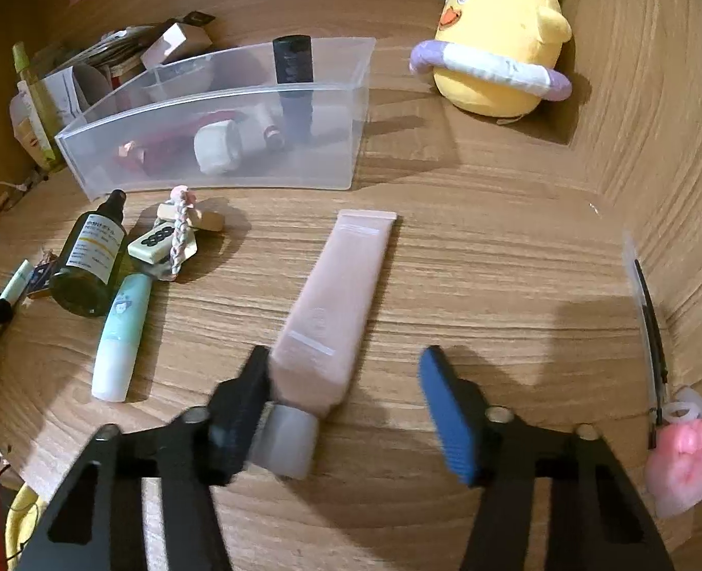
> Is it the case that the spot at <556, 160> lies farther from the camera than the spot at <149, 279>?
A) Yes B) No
A
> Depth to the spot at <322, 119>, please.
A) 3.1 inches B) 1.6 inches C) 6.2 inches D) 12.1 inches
C
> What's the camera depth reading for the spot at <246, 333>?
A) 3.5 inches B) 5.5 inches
B
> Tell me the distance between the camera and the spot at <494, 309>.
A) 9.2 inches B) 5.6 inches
B
